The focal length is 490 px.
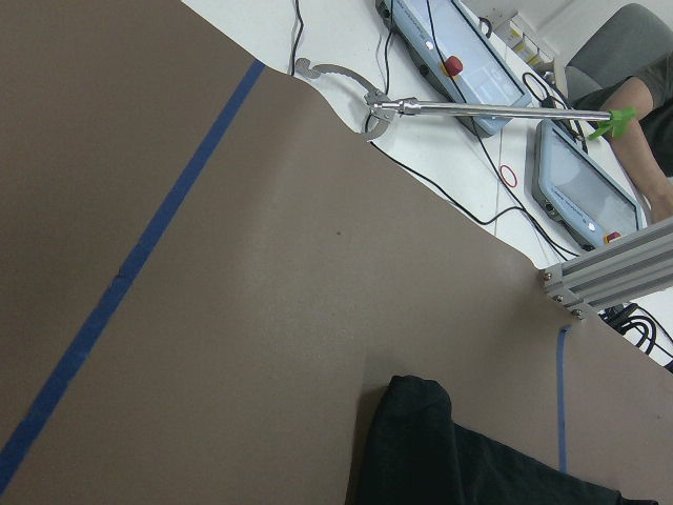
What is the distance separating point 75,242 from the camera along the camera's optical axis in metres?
0.274

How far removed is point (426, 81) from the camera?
0.788 m

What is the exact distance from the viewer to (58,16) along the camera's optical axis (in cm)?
32.5

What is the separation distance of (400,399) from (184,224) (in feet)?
0.613

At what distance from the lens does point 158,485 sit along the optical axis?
250mm

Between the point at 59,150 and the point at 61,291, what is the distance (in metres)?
0.088

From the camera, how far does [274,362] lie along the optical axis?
1.035 ft

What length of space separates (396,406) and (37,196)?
0.258 metres

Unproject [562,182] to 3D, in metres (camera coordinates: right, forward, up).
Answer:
(0.398, 0.864, 0.129)

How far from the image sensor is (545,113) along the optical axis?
0.852 m

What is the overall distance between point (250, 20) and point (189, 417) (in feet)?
1.658

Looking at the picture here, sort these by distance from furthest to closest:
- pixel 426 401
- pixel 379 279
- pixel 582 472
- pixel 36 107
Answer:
1. pixel 582 472
2. pixel 379 279
3. pixel 426 401
4. pixel 36 107

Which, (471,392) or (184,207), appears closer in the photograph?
(184,207)

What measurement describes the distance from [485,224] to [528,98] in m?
0.339

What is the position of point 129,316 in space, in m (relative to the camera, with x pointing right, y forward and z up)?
(-0.117, 0.275, -0.034)

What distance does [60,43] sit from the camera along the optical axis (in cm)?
31.8

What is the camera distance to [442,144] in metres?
0.736

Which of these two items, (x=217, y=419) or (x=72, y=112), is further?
(x=72, y=112)

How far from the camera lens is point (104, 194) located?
0.968ft

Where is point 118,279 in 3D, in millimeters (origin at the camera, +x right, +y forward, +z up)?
(-125, 280, -14)

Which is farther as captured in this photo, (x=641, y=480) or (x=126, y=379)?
(x=641, y=480)

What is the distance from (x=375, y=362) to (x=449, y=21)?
0.714 m

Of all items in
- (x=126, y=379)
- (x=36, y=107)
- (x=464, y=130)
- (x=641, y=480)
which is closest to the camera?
(x=126, y=379)
